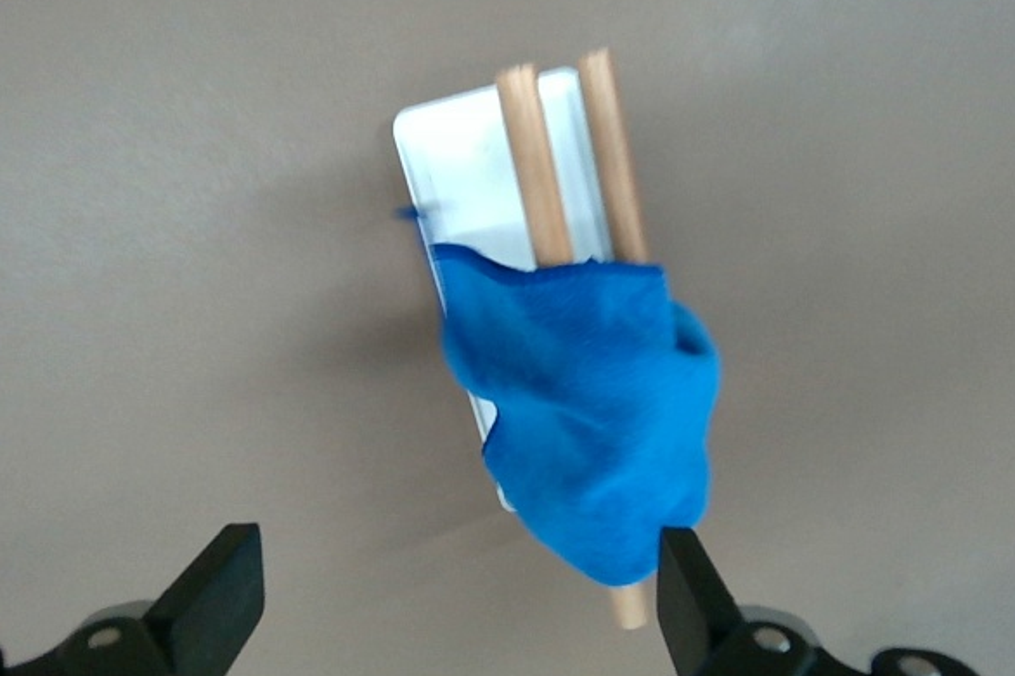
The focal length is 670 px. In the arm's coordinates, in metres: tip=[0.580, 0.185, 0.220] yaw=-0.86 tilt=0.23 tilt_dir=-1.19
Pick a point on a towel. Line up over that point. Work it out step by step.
Towel: at (598, 371)
Spot straight below the gripper: (399, 360)
Gap right in the picture ≈ 0.068 m
Gap up in the picture ≈ 0.024 m
Picture right, in the arm's axes = (cos(yaw), sin(yaw)) = (cos(-0.86), sin(-0.86)) = (0.652, -0.758)
Picture up, in the arm's axes = (-sin(yaw), cos(yaw)) = (0.758, 0.652)
Move = gap right × picture right + gap up × picture up = 0.068 × (0.652, -0.758) + 0.024 × (0.758, 0.652) = (0.063, -0.036) m
Target = tip + move = (0.580, 0.185) + (0.063, -0.036) = (0.643, 0.149) m
Length of the move = √(0.063² + (-0.036)²) = 0.073 m
Lined up to begin with (within 0.02 m)? 0.073 ≥ 0.02, so no
